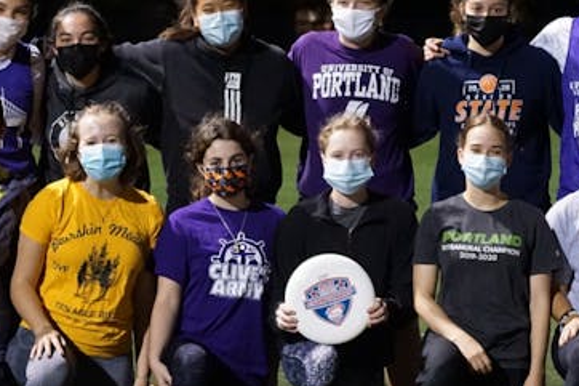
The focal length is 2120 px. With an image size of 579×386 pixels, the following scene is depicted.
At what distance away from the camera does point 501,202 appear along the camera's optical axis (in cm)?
785

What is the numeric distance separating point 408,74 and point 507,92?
0.46 metres

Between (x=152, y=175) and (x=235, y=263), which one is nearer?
(x=235, y=263)

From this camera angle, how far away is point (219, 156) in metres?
7.85

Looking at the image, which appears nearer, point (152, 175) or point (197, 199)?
point (197, 199)

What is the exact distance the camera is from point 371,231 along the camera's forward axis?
312 inches

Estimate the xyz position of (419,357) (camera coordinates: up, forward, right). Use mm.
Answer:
(-648, 8319, 513)

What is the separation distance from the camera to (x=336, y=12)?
8.55 metres

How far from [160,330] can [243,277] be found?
1.21 ft

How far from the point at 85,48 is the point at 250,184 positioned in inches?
34.4

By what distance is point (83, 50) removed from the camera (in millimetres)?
8281

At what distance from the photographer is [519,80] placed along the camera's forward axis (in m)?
8.39

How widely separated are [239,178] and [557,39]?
61.2 inches

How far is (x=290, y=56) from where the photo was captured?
8782 millimetres

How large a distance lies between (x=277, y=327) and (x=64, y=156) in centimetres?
103

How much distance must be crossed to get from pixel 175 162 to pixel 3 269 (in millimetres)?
953

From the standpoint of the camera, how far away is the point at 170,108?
8.51m

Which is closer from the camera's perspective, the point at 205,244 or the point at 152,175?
the point at 205,244

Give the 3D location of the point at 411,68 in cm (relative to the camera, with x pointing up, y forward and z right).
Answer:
(51, 865, 50)

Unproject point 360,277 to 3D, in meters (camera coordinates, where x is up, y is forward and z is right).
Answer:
(-0.31, 7.75, 0.26)

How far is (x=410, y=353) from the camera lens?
830 cm
